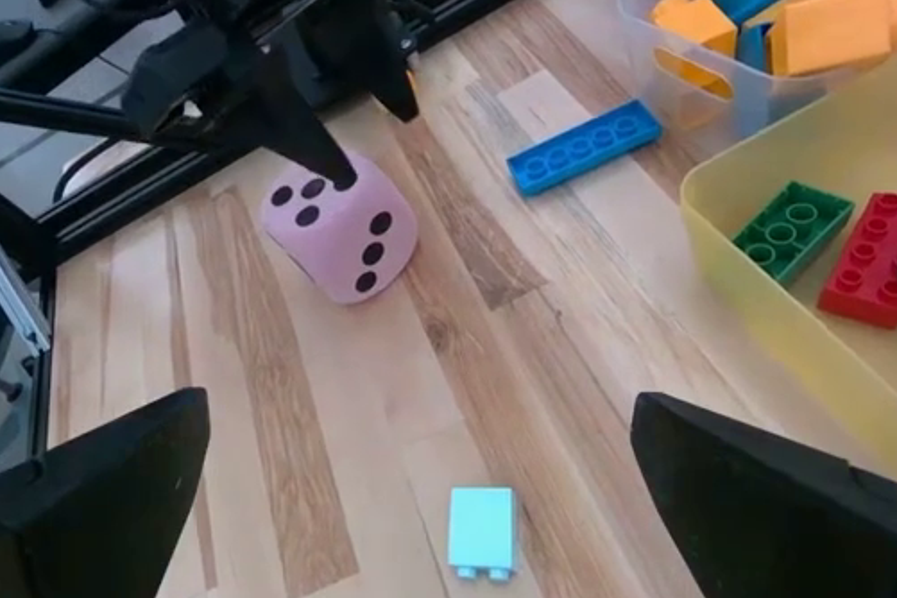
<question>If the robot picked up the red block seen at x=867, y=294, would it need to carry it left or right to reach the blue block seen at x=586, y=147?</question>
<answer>left</answer>
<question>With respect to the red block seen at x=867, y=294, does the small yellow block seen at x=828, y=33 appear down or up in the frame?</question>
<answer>up</answer>
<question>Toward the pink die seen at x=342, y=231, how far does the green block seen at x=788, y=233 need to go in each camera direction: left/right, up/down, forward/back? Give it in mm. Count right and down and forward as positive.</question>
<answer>-237, -9, +62</answer>
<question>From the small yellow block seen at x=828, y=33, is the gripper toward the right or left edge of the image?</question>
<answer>left</answer>
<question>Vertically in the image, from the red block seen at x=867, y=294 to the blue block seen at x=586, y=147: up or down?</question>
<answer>up</answer>
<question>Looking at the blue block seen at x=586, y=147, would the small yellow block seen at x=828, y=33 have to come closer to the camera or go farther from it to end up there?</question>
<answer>farther</answer>
